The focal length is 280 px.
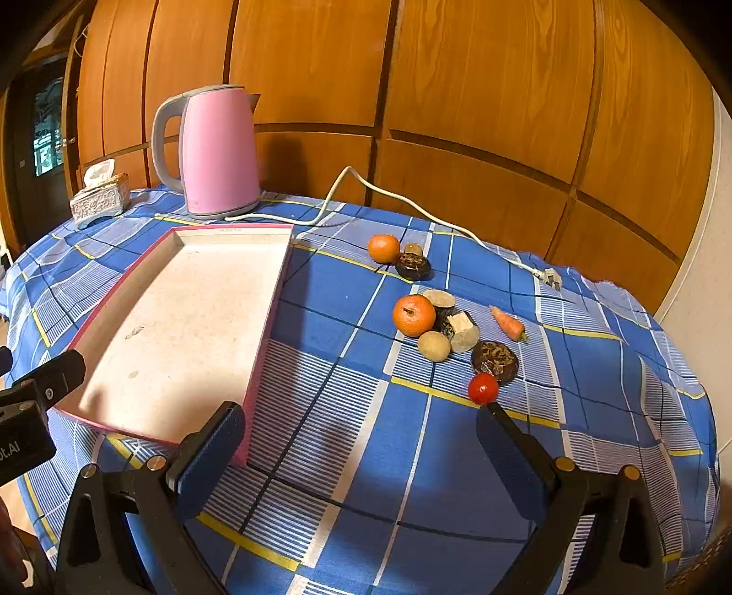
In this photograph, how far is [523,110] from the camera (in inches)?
12.74

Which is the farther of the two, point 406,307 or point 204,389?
point 406,307

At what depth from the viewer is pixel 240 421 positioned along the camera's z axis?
0.319 feet

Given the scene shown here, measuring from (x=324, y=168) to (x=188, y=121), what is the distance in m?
0.291

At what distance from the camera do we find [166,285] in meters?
0.270

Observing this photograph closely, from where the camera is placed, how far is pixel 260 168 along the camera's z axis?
0.543 meters

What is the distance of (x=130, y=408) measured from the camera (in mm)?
154

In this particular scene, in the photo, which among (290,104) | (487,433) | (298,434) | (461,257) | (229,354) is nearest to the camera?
(487,433)

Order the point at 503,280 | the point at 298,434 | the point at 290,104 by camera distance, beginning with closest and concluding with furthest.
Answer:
the point at 298,434 < the point at 503,280 < the point at 290,104

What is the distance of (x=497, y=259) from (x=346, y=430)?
33.9 centimetres

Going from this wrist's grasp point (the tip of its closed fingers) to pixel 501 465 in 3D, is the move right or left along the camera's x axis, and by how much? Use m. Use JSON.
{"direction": "right", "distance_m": 0.048}

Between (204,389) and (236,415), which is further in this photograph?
(204,389)

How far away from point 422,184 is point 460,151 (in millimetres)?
99

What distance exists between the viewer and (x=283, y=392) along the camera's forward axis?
19.7cm

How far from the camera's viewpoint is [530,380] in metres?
0.236

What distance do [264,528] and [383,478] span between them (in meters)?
0.079

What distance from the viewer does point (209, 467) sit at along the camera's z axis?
72 millimetres

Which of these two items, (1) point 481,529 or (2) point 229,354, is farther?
(2) point 229,354

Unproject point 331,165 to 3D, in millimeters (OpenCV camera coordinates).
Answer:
(-56, -309, 504)

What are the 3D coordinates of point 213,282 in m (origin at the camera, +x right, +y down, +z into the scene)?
(-0.163, -0.041, 0.282)

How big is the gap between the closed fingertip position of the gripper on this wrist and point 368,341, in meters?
0.125

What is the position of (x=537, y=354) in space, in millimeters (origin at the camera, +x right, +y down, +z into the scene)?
(195, 38, 265)

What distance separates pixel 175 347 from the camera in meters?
0.206

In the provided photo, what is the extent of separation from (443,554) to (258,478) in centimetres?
12.0

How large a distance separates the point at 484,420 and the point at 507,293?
0.306m

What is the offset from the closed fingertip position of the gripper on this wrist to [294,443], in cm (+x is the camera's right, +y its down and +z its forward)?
(-4.3, 4.4, 3.7)

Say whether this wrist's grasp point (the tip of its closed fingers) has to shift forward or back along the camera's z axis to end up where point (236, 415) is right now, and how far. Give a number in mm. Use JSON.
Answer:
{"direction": "back", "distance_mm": 35}
